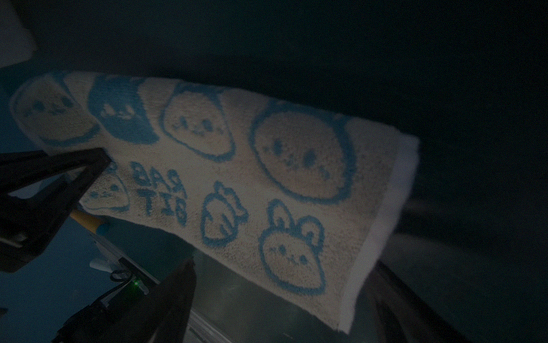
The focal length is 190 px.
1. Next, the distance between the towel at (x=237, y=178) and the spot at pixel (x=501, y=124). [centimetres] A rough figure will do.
11cm
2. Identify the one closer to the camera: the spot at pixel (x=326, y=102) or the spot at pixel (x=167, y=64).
the spot at pixel (x=326, y=102)
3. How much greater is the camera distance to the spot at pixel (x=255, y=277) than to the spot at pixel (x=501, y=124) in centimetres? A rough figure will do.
7cm
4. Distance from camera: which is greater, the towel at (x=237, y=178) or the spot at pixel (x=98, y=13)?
the spot at pixel (x=98, y=13)
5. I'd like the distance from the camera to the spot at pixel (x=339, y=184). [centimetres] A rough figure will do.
8cm
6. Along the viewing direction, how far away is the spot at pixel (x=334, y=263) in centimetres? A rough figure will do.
10cm
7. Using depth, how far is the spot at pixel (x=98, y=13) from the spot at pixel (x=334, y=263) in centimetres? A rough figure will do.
22cm
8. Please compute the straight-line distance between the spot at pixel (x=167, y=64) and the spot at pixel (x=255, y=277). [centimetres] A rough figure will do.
14cm
